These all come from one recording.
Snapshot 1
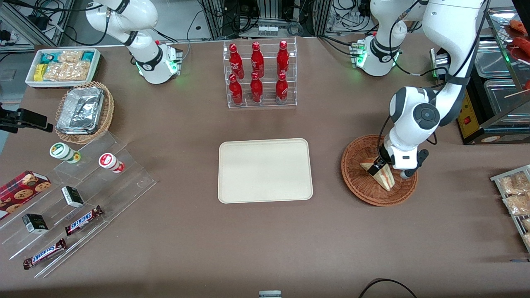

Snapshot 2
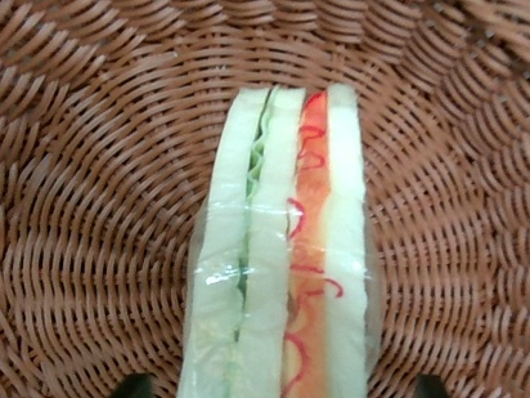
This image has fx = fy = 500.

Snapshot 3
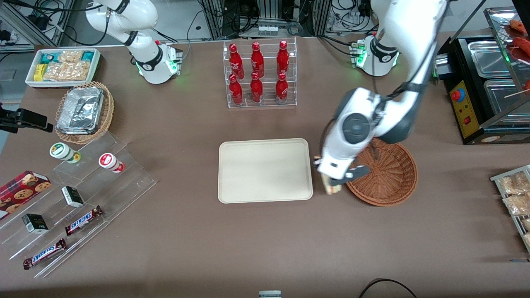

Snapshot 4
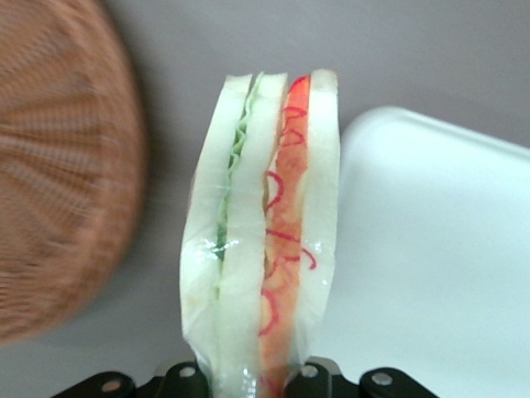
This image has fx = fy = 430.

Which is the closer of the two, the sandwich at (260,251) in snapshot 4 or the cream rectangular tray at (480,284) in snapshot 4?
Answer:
sandwich
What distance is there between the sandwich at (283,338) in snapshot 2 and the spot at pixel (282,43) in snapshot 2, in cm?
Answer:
13.1
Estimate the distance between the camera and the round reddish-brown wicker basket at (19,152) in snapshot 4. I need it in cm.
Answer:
30.3
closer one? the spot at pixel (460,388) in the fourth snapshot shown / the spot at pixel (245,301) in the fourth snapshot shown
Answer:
spot at pixel (245,301) in the fourth snapshot shown
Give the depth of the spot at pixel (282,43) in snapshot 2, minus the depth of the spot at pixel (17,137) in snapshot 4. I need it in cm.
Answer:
-8.6
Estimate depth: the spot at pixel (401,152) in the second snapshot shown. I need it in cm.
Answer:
20.9
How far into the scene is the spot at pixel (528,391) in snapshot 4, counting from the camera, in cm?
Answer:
32.6
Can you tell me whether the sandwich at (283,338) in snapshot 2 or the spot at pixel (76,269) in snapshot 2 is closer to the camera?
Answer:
sandwich at (283,338) in snapshot 2
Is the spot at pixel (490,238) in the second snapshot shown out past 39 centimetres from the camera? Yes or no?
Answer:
no
